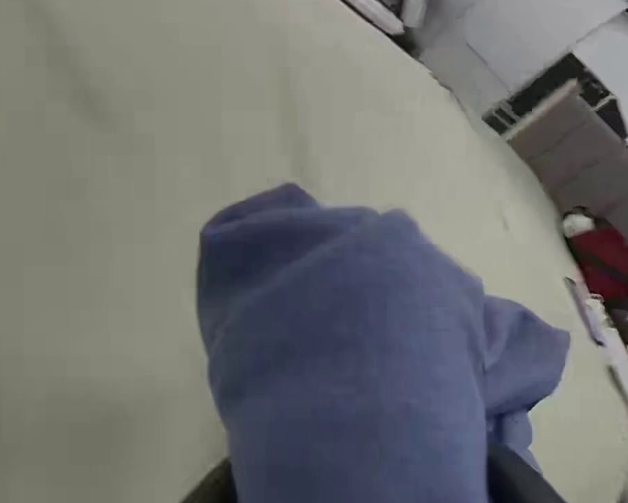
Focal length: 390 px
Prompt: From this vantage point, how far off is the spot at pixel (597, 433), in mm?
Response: Roughly 405 mm.

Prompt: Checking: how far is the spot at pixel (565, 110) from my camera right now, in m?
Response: Roughly 1.168 m from the viewpoint.

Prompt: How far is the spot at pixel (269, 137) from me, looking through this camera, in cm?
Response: The camera is 28.2 cm from the spot at pixel (269, 137).

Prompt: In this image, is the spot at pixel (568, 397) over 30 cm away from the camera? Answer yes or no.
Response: yes

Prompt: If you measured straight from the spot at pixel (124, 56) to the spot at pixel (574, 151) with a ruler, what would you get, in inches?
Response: About 53.6 in.

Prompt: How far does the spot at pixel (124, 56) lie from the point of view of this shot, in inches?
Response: Roughly 8.9 in.

